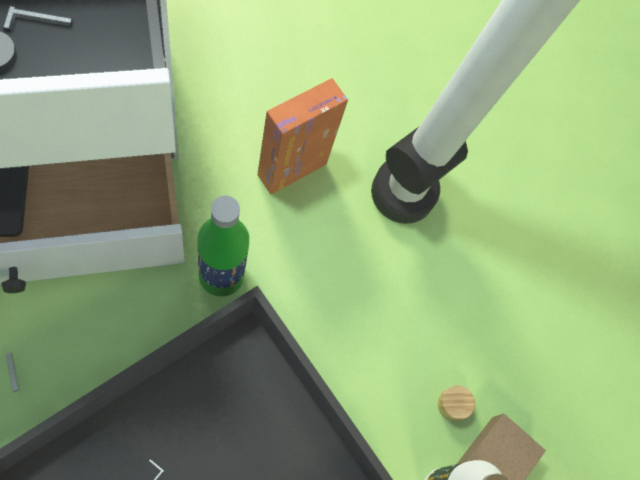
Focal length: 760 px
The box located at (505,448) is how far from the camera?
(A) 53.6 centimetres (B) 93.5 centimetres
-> B
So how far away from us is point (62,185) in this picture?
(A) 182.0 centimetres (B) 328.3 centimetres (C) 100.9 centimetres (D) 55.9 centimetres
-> C
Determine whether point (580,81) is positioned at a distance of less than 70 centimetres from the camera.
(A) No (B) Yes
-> A
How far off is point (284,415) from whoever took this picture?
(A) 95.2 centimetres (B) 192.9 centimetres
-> A
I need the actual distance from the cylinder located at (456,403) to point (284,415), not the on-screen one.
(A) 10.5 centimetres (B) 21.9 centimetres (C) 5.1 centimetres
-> B
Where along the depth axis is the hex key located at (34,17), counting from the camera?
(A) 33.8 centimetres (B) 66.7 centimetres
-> B
